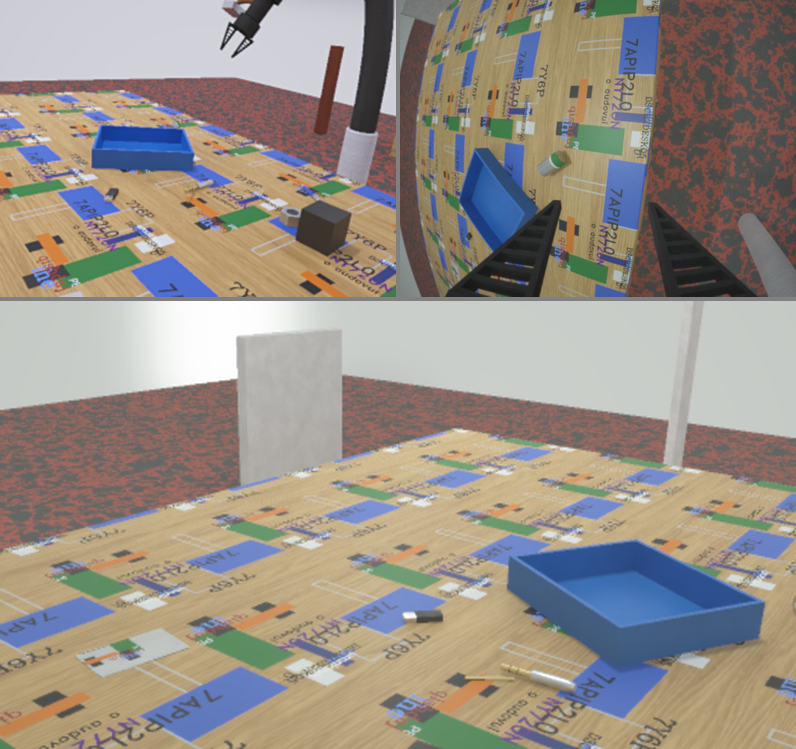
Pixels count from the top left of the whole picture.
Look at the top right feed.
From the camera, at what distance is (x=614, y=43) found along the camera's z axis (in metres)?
0.327

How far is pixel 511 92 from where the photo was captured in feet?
1.400

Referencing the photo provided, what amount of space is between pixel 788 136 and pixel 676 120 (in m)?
0.503

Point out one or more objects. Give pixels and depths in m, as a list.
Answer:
- tray (493, 199): 0.458 m
- plug (468, 236): 0.516 m
- card (455, 270): 0.611 m
- battery (552, 163): 0.351 m

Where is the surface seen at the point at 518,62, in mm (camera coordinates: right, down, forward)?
(-173, -185, 419)

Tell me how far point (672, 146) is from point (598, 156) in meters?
0.606

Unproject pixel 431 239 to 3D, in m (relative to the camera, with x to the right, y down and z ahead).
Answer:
(-0.743, 0.395, 0.699)

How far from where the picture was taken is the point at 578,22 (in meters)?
0.356

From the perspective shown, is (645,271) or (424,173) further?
(645,271)

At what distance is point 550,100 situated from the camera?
0.382 meters

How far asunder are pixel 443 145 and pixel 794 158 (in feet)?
4.280

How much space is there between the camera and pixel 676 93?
2.783 feet

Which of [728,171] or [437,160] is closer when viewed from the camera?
[437,160]

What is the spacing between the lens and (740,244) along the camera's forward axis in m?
0.731

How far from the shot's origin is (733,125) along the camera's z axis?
0.751 m

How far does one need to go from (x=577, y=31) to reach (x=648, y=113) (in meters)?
0.206

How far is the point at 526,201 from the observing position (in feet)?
1.304
